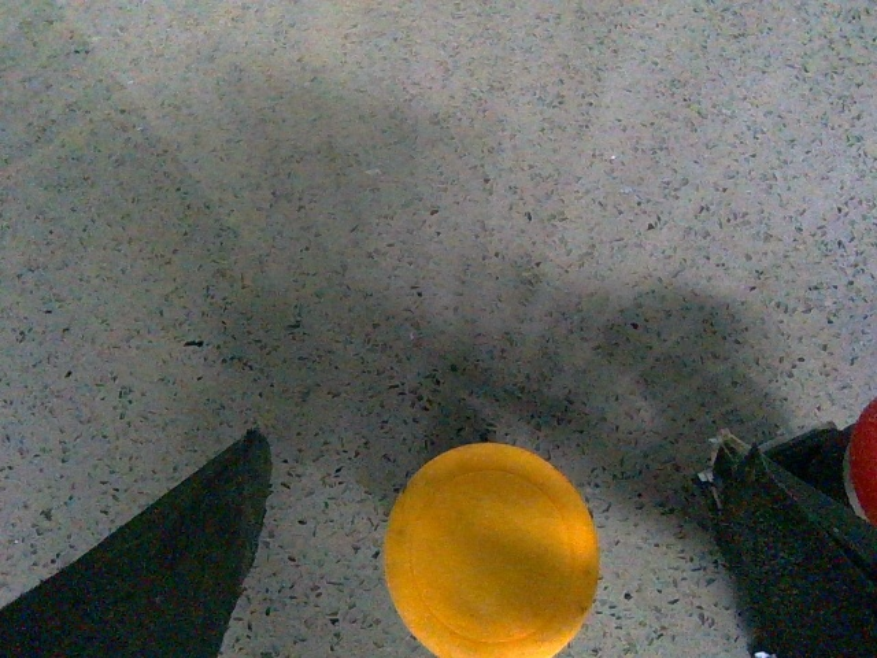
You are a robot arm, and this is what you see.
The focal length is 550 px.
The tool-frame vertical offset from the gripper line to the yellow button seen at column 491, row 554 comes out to 0.005 m down.
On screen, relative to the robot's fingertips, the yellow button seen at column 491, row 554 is lower.
